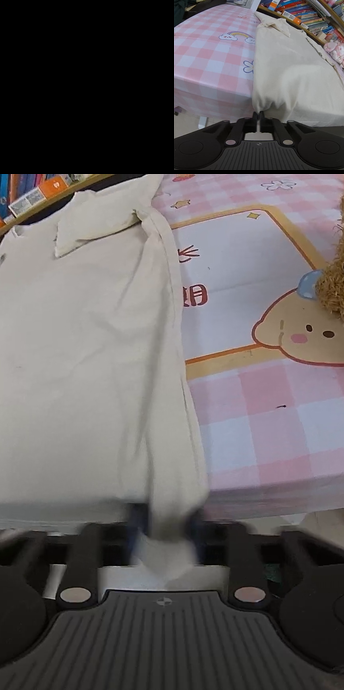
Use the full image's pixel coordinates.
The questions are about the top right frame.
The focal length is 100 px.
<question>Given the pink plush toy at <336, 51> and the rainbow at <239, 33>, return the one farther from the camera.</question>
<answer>pink plush toy</answer>
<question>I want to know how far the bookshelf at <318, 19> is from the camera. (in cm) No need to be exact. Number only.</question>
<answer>54</answer>
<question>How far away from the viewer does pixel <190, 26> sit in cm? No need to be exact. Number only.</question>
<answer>18</answer>
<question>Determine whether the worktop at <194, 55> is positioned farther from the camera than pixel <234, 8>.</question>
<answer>no</answer>
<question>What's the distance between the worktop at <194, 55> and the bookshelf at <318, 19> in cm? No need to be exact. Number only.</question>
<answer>84</answer>
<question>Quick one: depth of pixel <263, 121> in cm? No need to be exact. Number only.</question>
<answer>10</answer>
